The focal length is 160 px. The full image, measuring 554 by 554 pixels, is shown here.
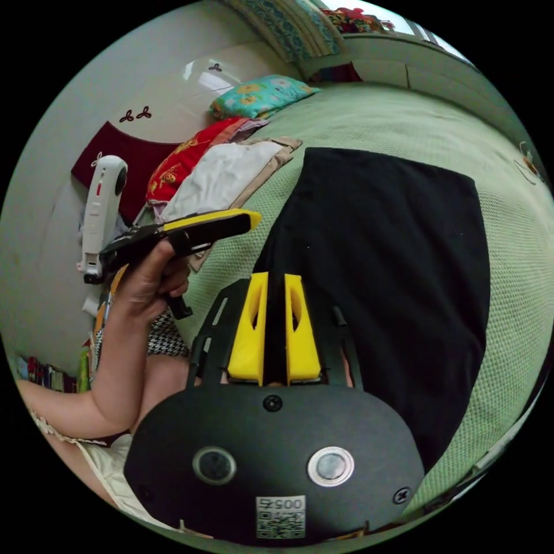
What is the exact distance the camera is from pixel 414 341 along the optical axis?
112 mm

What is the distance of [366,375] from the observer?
12.2cm

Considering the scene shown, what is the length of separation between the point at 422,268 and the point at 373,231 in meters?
0.067

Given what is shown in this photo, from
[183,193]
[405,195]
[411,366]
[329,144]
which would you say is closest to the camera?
[411,366]

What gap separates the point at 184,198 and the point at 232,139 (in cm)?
36.0

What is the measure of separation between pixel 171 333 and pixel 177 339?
64 mm

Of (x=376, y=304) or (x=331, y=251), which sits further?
(x=331, y=251)

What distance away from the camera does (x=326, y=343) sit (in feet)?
0.228

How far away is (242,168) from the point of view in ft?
0.940

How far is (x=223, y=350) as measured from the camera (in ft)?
0.217

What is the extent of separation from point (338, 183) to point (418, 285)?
0.165 metres

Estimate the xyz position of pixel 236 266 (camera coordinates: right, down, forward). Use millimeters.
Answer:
(-68, -21, 249)

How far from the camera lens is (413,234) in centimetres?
13.9

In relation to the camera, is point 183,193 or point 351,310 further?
point 183,193

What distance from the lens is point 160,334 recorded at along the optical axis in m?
0.625

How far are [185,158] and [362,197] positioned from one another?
2.109 ft

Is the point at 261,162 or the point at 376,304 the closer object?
the point at 376,304

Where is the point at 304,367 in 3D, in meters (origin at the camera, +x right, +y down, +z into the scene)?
(0.010, 0.036, 0.061)

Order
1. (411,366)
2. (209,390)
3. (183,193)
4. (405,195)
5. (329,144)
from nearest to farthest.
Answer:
1. (209,390)
2. (411,366)
3. (405,195)
4. (329,144)
5. (183,193)

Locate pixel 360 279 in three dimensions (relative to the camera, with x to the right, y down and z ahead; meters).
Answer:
(0.084, -0.001, 0.154)

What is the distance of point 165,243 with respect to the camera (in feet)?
0.425

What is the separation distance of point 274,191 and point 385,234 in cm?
19.6

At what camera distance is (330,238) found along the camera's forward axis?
0.178 metres
